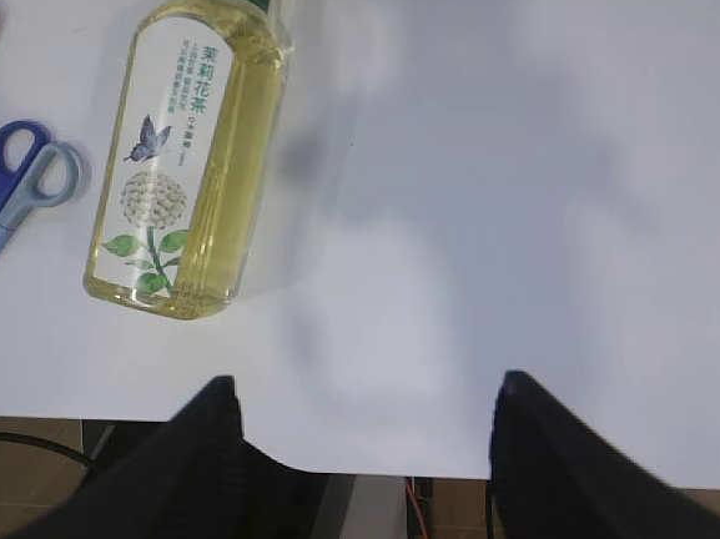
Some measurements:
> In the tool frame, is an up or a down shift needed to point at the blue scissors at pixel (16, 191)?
down
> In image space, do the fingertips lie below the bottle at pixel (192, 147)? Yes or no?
yes
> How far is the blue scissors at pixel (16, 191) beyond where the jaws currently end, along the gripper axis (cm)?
approx. 21.9 centimeters
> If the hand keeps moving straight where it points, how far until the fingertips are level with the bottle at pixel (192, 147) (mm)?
approx. 162 millimeters
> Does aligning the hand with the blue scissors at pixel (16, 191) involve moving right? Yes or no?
no
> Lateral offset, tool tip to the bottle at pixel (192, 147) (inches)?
2.7 inches to the left
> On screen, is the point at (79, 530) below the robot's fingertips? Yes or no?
yes
